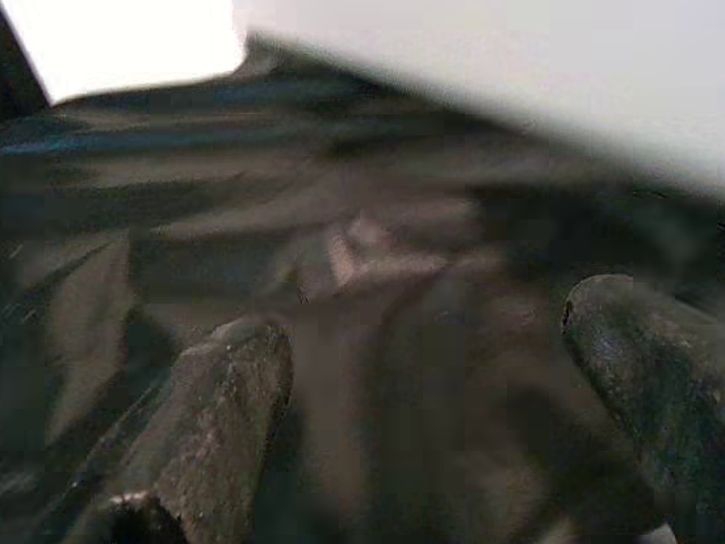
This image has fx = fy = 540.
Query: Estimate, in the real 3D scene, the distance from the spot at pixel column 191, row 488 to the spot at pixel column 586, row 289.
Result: 7.0 centimetres or so.
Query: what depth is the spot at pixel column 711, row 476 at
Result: I'd say 6.4 centimetres.
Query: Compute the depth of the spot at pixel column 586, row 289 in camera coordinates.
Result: Close to 9.4 centimetres.
